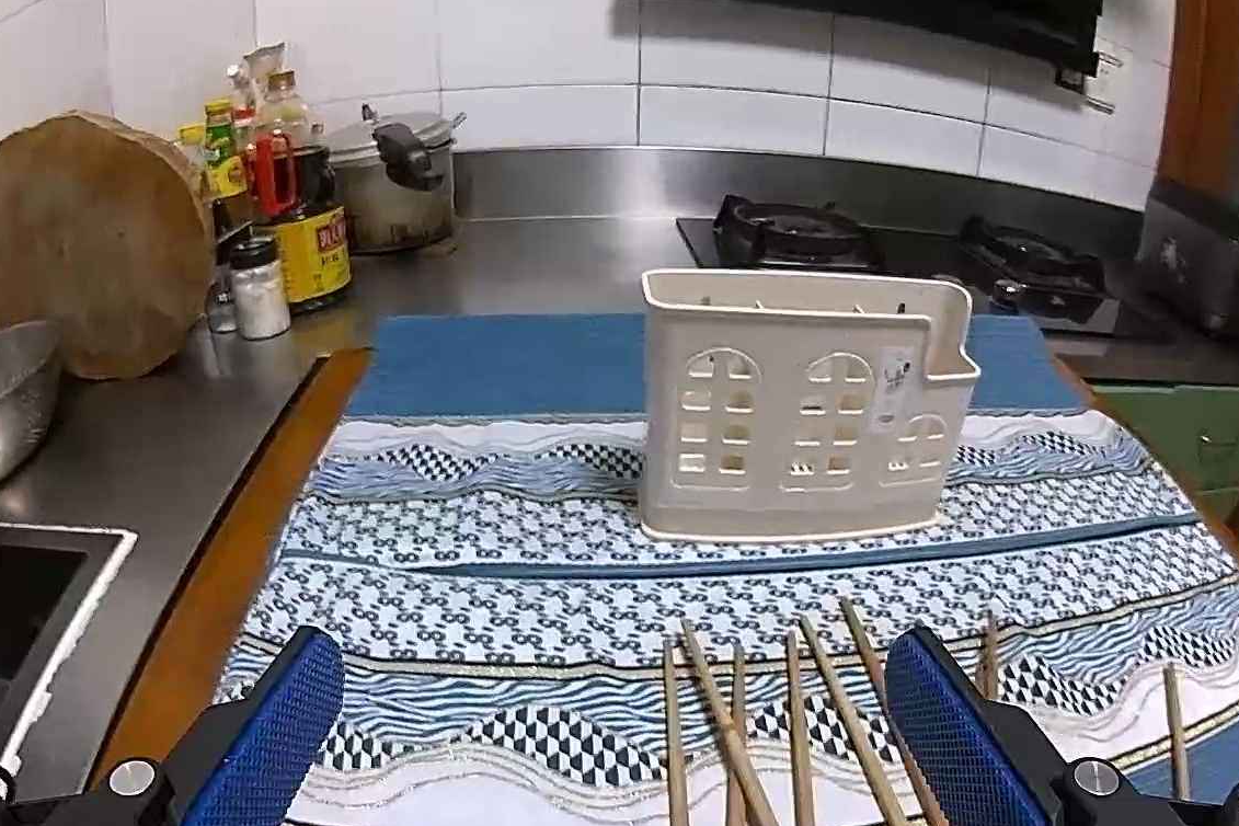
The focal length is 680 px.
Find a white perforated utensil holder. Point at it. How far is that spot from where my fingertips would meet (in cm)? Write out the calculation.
Where the fingertips would meet: pixel (613, 619), depth ≈ 13.1 cm
White perforated utensil holder: pixel (804, 404), depth ≈ 34.5 cm
Ahead = object depth - fingertip depth = 34.5 - 13.1 = 21.4 cm
Right of the fingertips ≈ 10.0 cm
Down from the fingertips ≈ -5.5 cm
Straight-line distance = √(ahead² + right² + down²) = √(21.4² + 10.0² + (-5.5)²) = 24.3 cm
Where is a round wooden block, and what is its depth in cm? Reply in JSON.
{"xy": [80, 217], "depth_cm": 50.3}
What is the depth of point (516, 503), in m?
0.413
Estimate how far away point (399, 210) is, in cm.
87.3
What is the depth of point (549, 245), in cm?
95.1
